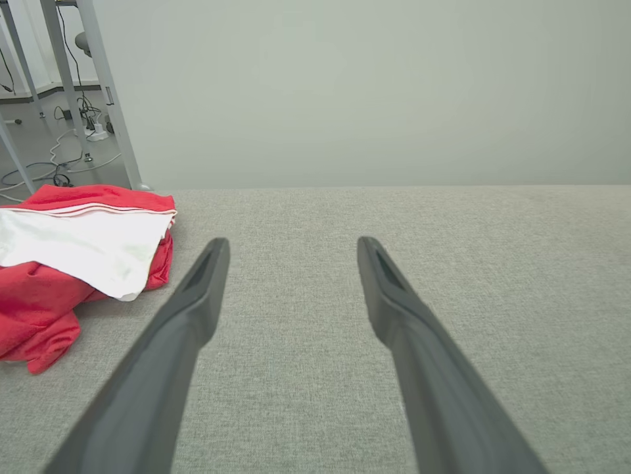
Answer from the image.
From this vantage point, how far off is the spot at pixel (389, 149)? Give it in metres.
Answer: approximately 0.68 metres
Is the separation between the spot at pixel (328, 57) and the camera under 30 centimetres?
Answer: no
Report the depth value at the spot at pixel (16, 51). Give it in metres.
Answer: approximately 1.65 metres
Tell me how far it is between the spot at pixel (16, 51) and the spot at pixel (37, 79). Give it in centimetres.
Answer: approximately 51 centimetres
